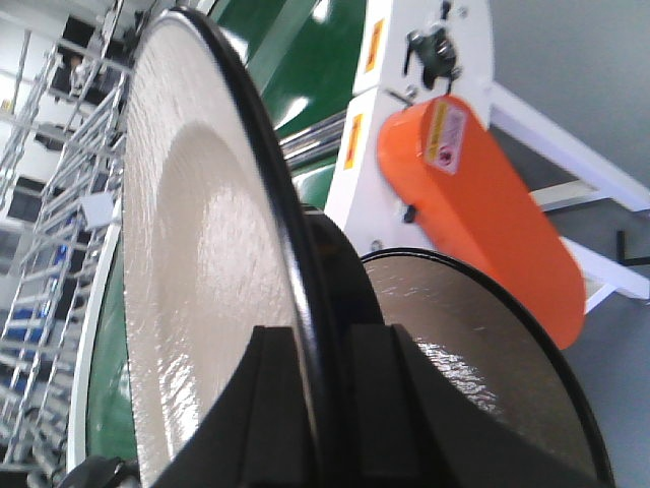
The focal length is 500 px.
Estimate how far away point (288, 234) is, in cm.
10.9
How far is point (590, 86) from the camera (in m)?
1.382
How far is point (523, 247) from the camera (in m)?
0.607
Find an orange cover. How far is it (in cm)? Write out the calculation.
Pixel: (477, 203)
Opposite edges: (404, 109), (571, 344)
Span in the image = sqrt((571 - 404)**2 + (344 - 109)**2) = 288 px
Real span ~ 35.3 cm
Depth = focal length * real span / span in the image = 500 * 35.3 / 288 = 61.3 cm
